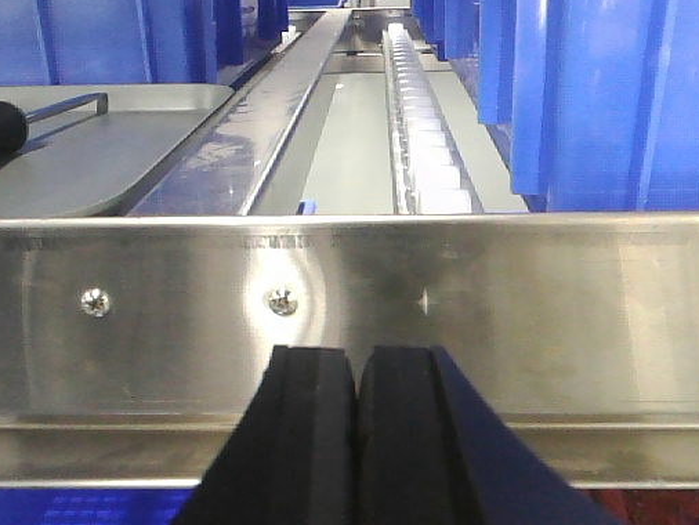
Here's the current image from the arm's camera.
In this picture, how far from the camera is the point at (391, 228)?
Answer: I'd say 20.4 cm.
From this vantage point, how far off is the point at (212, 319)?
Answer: Maybe 21.5 cm.
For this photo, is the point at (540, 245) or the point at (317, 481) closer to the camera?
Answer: It looks like the point at (317, 481) is nearer.
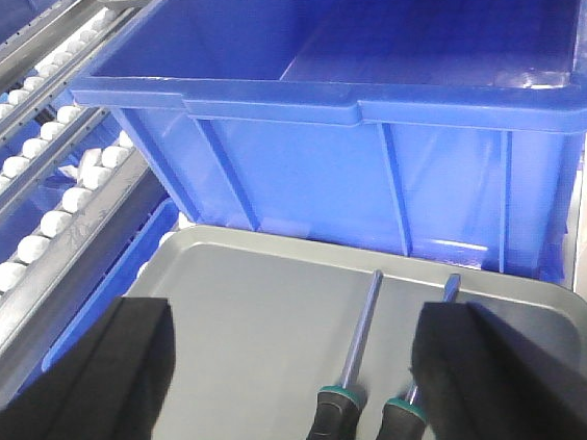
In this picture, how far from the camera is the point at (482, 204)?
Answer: I'd say 31.9 cm.
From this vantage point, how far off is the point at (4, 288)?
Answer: Maybe 52.0 cm.
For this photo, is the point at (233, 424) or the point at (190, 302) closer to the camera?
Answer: It looks like the point at (233, 424) is nearer.
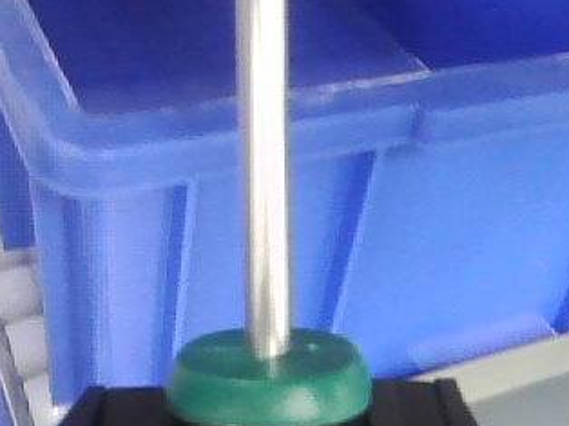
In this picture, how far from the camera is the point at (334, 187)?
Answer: I'd say 29.8 cm.
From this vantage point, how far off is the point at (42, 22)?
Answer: Maybe 61.6 cm.
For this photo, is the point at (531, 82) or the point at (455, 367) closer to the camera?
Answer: It looks like the point at (531, 82) is nearer.
